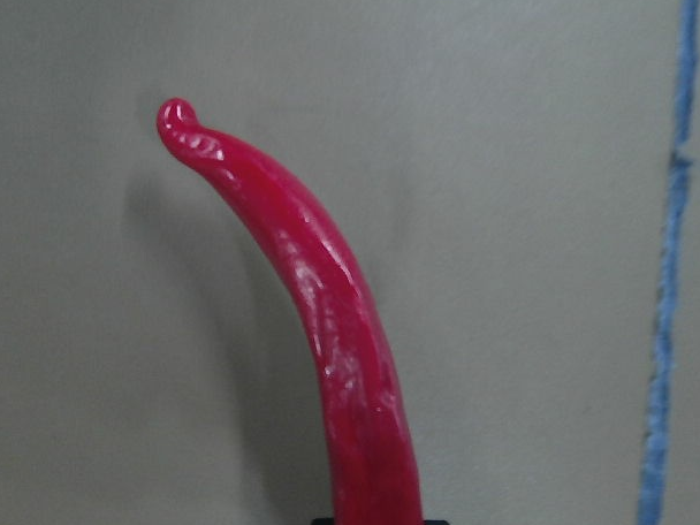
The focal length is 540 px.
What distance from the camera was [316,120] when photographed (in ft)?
0.600

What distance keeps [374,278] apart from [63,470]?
115 mm

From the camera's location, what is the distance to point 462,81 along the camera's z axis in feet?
0.632

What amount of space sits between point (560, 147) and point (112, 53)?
0.158 metres

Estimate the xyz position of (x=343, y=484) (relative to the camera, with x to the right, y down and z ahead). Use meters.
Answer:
(-0.002, 0.057, 0.138)

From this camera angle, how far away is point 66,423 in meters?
0.164

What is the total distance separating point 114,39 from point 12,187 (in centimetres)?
5.8

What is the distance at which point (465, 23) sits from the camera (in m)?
0.194

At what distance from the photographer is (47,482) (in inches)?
6.40

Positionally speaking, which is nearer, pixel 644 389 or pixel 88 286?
pixel 88 286

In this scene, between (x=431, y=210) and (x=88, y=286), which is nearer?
(x=88, y=286)

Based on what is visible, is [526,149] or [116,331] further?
[526,149]

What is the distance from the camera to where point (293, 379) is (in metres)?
0.176

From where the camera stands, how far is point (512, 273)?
192 millimetres

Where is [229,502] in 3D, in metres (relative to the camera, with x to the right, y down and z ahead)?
(-0.039, 0.077, 0.171)

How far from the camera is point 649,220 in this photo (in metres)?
0.202

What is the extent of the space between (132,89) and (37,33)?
0.113 feet

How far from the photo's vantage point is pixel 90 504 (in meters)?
0.164

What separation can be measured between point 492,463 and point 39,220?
170mm

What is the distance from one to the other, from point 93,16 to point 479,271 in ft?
0.507

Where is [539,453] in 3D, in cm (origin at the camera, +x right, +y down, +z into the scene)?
(6.7, 6.7, 18.9)
